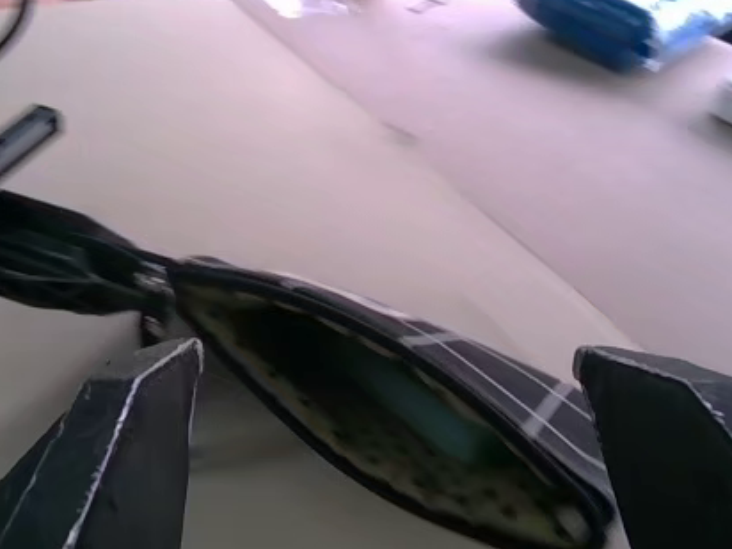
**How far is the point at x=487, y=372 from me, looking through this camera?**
20.2 centimeters.

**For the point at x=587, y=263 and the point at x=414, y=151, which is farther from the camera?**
The point at x=414, y=151.

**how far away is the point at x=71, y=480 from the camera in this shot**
6.3 centimeters.

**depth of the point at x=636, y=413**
8.7 centimeters.

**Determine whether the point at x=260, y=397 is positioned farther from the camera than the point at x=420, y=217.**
No.

